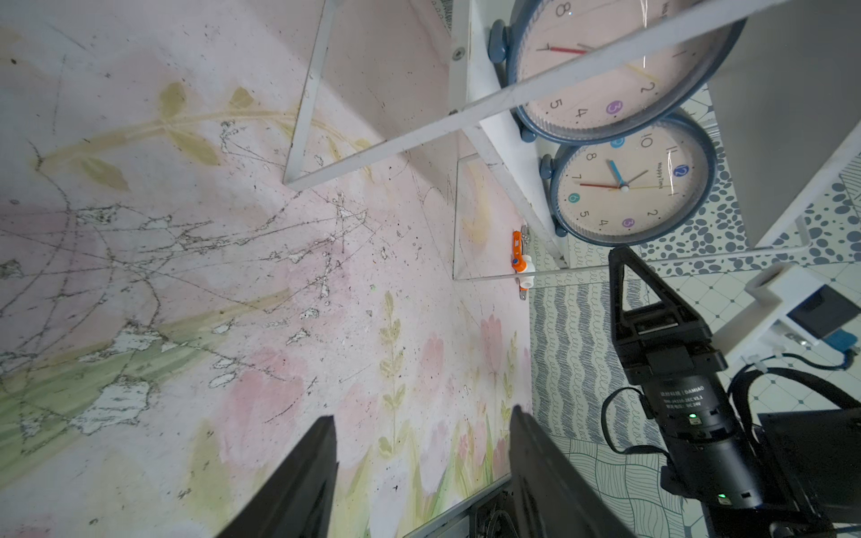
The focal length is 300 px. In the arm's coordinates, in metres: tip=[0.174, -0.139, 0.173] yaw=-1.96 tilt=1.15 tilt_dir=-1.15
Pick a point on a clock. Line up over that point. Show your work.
Clock: pixel (596, 110)
Going straight down, the gripper lands at: (200, 392)
Offset right in the image ≈ 0.136 m
Offset up in the image ≈ 0.178 m
Image right, in the arm's axes = (cos(yaw), sin(yaw)) = (cos(-1.96), sin(-1.96)) = (-0.379, -0.925)
Image up, in the arm's axes = (-sin(yaw), cos(yaw)) = (0.925, -0.379)
Move = offset right × image right + offset up × image up = 0.136 × (-0.379, -0.925) + 0.178 × (0.925, -0.379) = (0.113, -0.193) m
Goal = tip + move = (0.174, -0.139) + (0.113, -0.193) = (0.287, -0.332) m
Distance to move = √(0.113² + (-0.193)²) = 0.224 m
Lined up before moving (within 0.02 m)? 0.224 ≥ 0.02, so no
